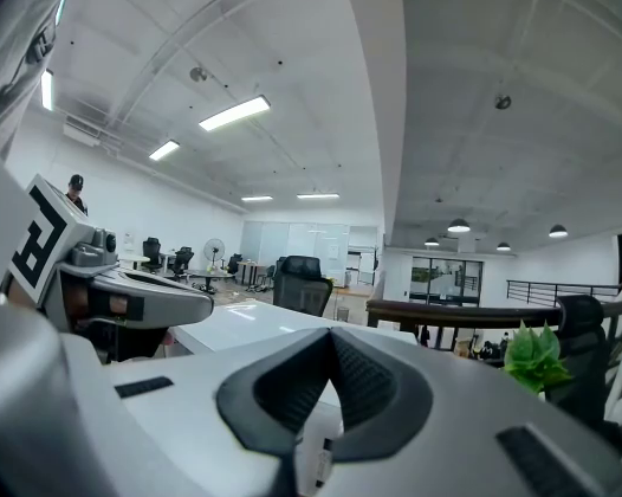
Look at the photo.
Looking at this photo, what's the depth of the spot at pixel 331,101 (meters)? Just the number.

2.36

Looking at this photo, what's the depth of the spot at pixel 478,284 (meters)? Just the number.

4.14

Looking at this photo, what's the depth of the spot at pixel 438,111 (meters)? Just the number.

1.79

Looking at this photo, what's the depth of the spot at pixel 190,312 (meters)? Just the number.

0.14

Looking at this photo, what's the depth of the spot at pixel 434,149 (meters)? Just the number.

2.55

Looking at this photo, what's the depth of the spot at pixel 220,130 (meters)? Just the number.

3.37

